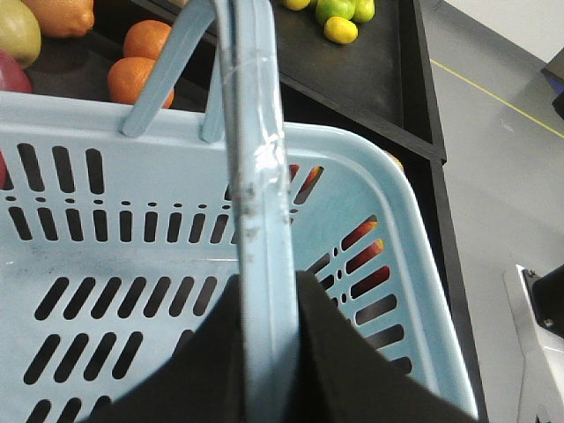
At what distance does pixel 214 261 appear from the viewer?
346 mm

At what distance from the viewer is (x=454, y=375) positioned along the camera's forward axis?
191 mm

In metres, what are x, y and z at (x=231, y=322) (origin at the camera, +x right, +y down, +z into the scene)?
(-0.007, 0.026, 0.090)

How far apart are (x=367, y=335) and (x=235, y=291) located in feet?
0.539

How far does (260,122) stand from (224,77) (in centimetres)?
1.7

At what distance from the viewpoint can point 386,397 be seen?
0.065 m

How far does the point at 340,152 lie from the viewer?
0.828 ft

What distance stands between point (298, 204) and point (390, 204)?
0.228 ft

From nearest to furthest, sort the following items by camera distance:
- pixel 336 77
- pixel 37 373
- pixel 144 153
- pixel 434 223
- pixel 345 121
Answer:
pixel 144 153 → pixel 37 373 → pixel 434 223 → pixel 345 121 → pixel 336 77

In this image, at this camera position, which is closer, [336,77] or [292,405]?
[292,405]

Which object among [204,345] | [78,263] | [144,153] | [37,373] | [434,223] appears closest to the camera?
[204,345]

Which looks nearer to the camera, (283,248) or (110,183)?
(283,248)

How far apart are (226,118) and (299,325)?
0.174 ft

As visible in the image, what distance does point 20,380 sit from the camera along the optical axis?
272 millimetres

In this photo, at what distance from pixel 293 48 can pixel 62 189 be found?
70.0 centimetres

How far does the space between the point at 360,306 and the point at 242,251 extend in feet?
0.639

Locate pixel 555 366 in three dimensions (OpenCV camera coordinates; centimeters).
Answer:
(29.1, 17.4, 44.2)

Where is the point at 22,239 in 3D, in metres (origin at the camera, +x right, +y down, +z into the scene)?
(-0.165, 0.031, 0.298)

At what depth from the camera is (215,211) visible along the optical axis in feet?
0.950

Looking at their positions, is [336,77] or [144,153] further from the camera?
[336,77]

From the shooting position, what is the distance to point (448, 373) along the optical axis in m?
0.192

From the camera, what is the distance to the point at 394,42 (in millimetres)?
1136

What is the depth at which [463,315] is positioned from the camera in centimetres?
44.3
